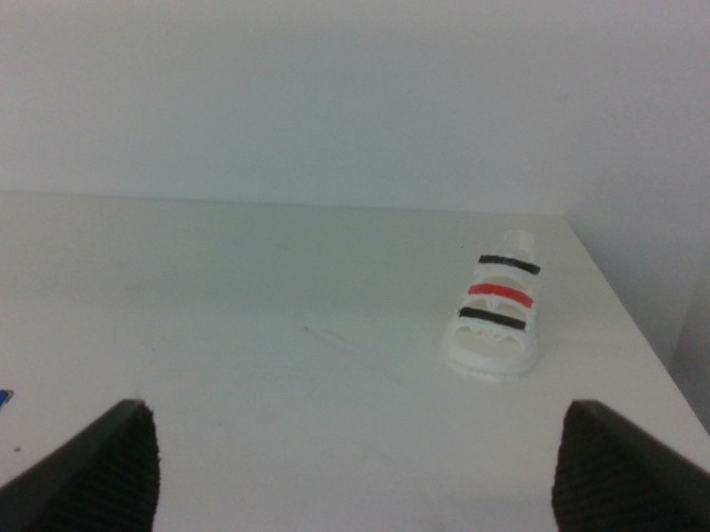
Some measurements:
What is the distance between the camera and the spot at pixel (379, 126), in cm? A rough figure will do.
Approx. 61 cm
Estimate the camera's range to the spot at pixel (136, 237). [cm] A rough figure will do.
Approx. 55 cm
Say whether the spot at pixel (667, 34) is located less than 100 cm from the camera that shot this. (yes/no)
Yes
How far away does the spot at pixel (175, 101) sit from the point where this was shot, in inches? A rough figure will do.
Approx. 23 in
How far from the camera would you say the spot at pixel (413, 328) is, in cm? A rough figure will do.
Approx. 45 cm
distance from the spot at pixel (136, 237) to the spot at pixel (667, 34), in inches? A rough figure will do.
Approx. 19 in
